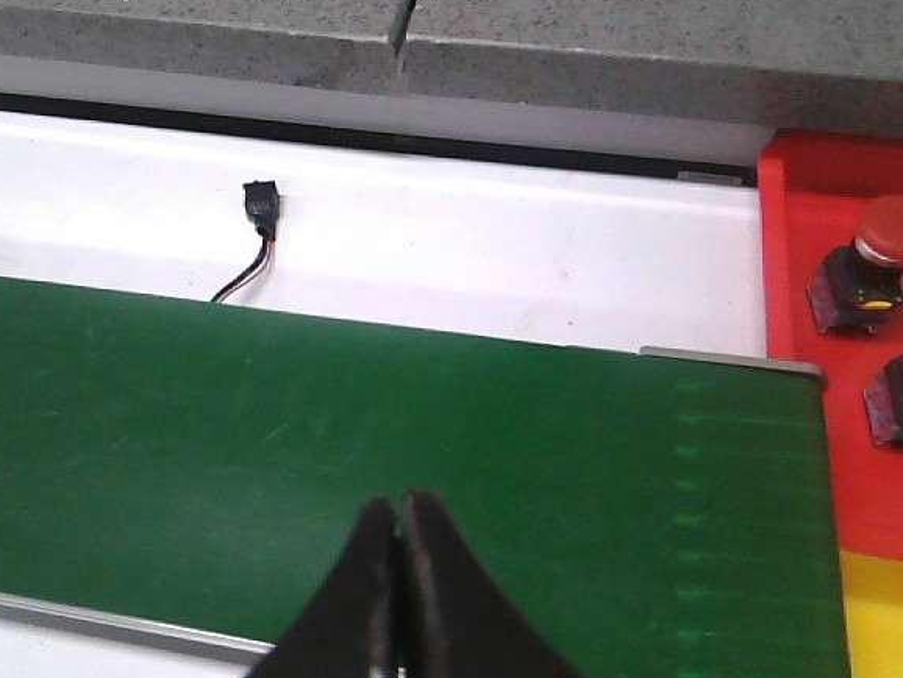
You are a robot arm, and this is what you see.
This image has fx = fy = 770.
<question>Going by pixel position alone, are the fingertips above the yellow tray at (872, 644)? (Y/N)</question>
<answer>Y</answer>
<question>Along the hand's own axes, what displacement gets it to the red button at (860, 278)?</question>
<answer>right by 8.8 inches / down by 1.3 inches / forward by 10.8 inches</answer>
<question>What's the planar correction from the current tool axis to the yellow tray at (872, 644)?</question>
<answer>right by 8.0 inches / down by 6.7 inches</answer>
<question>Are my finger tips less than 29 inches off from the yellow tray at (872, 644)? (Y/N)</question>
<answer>Y</answer>
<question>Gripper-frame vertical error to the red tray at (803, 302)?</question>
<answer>down by 2.2 inches</answer>
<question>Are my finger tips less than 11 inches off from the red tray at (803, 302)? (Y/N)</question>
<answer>N</answer>
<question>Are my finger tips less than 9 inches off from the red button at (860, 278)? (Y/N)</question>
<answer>N</answer>
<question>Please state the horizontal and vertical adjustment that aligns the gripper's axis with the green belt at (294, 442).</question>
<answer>left by 1.9 inches / down by 3.4 inches</answer>
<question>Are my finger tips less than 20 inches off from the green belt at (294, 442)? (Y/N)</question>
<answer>Y</answer>
